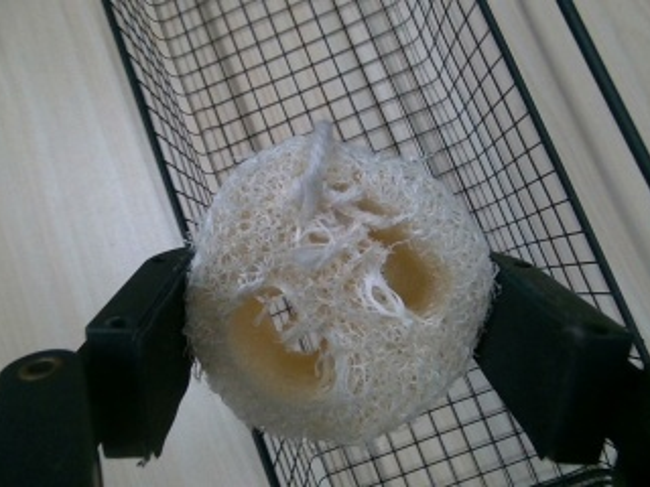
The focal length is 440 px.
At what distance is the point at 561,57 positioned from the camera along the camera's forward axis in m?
0.256

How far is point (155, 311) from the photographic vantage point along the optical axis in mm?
69

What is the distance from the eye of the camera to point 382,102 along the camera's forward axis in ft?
0.841

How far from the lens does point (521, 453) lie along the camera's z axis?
24.1 centimetres

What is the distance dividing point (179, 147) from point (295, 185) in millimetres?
212

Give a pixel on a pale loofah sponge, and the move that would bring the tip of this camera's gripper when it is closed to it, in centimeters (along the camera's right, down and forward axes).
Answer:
(338, 291), offset (0.2, 0.1, -4.1)

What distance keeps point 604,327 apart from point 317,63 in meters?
0.231

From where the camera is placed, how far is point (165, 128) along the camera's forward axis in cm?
26.2

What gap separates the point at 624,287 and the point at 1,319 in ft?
1.177

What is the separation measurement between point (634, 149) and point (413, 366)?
9.54 inches

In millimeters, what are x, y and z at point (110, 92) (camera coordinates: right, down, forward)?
(-134, -95, 265)

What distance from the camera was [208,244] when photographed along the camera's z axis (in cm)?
7.3

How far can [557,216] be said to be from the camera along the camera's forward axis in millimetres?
245

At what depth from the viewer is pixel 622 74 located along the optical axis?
0.832 ft

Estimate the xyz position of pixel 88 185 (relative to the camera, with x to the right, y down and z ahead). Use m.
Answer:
(-0.146, -0.036, 0.261)

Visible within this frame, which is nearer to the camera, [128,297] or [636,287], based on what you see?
[128,297]

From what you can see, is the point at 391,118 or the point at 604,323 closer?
the point at 604,323
